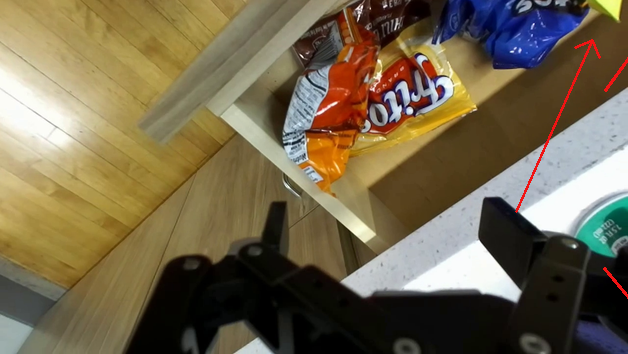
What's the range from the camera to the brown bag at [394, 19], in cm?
Approximately 26.5 centimeters
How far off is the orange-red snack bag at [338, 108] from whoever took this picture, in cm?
Approximately 23.7 centimeters
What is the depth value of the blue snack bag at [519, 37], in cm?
Approximately 25.3 centimeters
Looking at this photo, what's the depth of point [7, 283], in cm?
Approximately 127.0 centimeters
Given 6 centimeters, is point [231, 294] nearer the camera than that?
No
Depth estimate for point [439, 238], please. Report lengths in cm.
Approximately 24.6 centimeters
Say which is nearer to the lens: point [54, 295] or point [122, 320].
Point [122, 320]
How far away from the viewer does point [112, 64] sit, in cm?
Approximately 95.1 centimeters
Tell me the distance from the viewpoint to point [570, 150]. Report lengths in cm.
Approximately 22.0 centimeters
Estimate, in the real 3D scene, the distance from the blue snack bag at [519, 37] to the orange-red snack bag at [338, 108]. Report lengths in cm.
Approximately 13.9 centimeters
